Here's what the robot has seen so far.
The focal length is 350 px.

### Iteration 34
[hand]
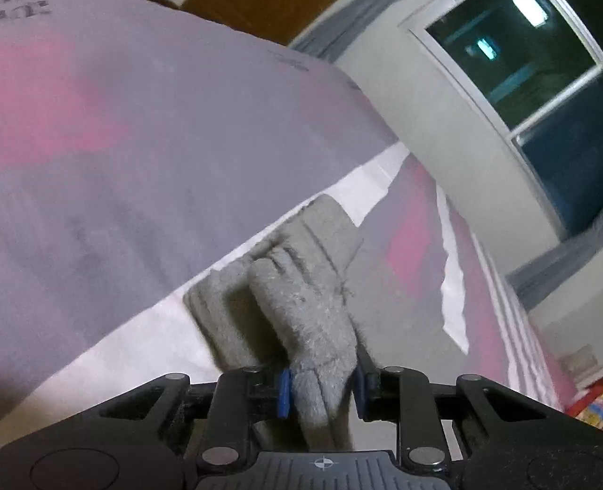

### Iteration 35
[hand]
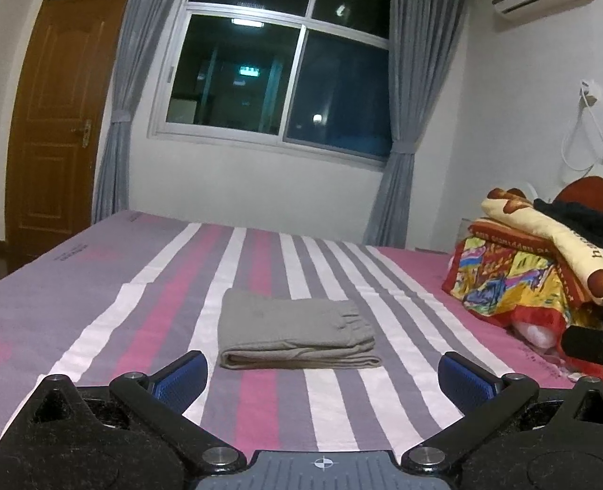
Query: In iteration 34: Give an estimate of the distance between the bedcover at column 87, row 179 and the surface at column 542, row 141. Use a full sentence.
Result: The vector from the bedcover at column 87, row 179 to the surface at column 542, row 141 has a length of 2110 millimeters.
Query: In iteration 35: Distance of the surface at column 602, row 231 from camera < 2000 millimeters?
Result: Yes.
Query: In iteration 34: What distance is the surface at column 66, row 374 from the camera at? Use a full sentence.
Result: In camera coordinates, the surface at column 66, row 374 has a depth of 93 millimeters.
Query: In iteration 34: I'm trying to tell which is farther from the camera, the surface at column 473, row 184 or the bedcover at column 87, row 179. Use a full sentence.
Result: Given the surface at column 473, row 184 and the bedcover at column 87, row 179, the farther one from the lens is the surface at column 473, row 184.
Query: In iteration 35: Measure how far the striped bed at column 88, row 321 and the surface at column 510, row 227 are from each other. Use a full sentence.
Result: The surface at column 510, row 227 lies at a distance from the striped bed at column 88, row 321 of about 1162 millimeters.
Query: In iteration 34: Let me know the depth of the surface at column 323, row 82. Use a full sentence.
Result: From the lens, the surface at column 323, row 82 is about 722 millimeters away.
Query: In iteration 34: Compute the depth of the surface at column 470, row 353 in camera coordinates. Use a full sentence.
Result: The camera depth at the surface at column 470, row 353 is 376 millimeters.
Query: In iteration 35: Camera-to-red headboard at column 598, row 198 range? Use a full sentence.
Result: In camera coordinates, the red headboard at column 598, row 198 has a depth of 953 millimeters.
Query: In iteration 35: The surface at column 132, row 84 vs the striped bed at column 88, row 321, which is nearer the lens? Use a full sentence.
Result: When the surface at column 132, row 84 and the striped bed at column 88, row 321 are compared by distance to the camera, the closer is the striped bed at column 88, row 321.
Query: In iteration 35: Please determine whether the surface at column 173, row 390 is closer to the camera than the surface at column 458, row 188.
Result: Yes.
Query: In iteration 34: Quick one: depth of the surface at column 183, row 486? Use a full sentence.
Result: The distance between the lens and the surface at column 183, row 486 is 48 millimeters.
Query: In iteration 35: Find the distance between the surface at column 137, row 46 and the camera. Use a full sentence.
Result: Relative to the camera, the surface at column 137, row 46 sits at a depth of 1715 millimeters.
